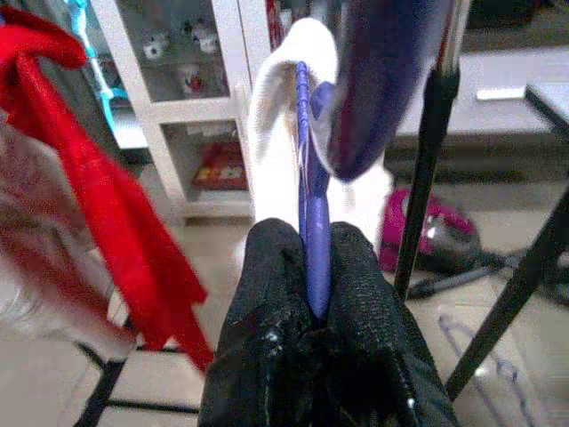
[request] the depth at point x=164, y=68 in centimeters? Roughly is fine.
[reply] ~103 cm.
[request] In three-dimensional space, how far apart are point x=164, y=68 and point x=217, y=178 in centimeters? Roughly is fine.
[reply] ~40 cm.
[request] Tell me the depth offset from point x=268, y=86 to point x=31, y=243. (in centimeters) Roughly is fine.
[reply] ~31 cm.
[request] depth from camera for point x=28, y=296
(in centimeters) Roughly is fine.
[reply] ~42 cm.
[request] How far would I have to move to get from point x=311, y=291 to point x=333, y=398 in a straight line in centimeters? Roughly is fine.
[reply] ~2 cm.
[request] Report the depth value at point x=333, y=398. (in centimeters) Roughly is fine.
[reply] ~6 cm.
